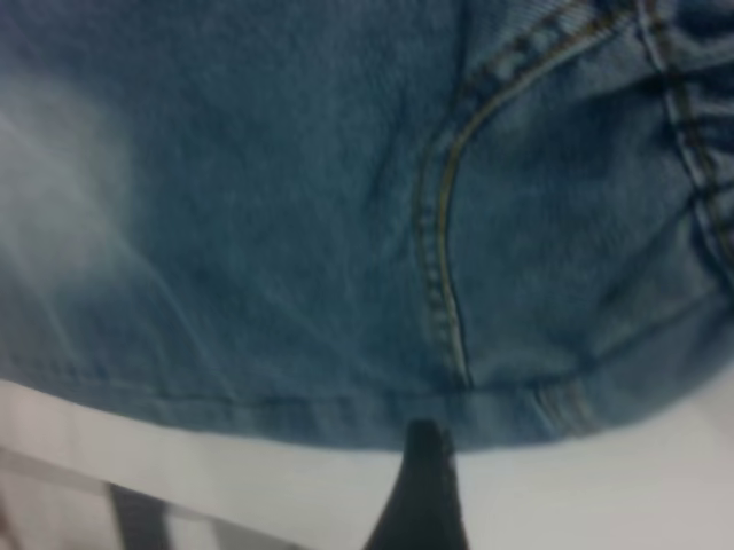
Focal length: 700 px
For point <711, 439> and point <122, 165>, which is farther from the camera? -> point <122, 165>
What's farther from the viewpoint: point <710, 190> or point <111, 378>? -> point <111, 378>
Between point <46, 203> and point <176, 209>, which is at greater depth? -> point <46, 203>
Is point <250, 422> out past 430 millimetres from the camera? (yes/no) -> no
Distance, point <710, 190> to point <176, 209> in millimeters? A rough figure will do. Number only. -> 187
